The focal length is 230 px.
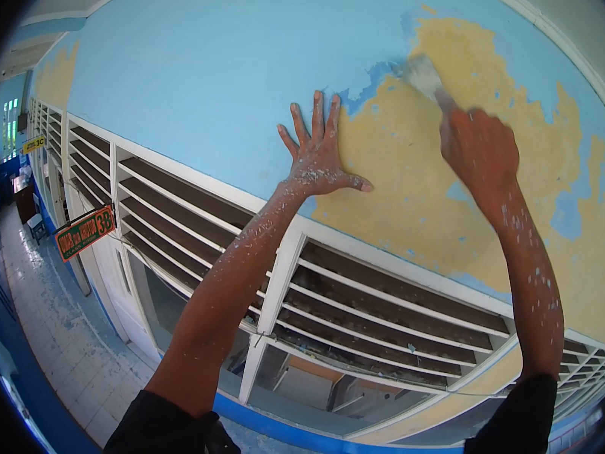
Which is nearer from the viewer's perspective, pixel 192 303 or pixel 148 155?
pixel 192 303

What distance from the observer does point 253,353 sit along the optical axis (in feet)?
2.67

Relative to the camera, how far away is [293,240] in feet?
1.66

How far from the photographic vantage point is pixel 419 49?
0.27 m

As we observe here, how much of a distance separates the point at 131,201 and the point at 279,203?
2.502 feet

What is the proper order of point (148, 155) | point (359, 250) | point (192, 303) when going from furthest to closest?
point (148, 155)
point (359, 250)
point (192, 303)

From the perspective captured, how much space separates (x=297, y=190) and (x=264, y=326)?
0.53 metres

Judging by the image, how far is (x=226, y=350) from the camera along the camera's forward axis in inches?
9.44

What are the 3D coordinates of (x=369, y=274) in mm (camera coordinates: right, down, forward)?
(166, 119, 552)

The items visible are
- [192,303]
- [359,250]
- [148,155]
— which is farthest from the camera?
[148,155]

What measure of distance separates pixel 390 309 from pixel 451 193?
36.9 centimetres

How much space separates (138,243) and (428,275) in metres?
1.03

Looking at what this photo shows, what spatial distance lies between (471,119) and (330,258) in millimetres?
448

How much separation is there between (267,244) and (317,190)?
0.12 m

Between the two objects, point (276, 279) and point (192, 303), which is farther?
point (276, 279)

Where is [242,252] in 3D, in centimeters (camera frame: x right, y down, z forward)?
(-7.2, 3.1, 27.1)

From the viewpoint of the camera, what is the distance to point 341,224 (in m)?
0.45

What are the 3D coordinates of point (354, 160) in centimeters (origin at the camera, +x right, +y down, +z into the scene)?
(9.1, -11.8, 39.2)

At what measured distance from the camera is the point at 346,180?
0.38m

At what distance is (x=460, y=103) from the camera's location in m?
0.28

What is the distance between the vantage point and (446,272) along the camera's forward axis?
0.42 metres

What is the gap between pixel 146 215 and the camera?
0.70 m

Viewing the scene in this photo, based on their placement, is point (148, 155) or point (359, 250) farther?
point (148, 155)
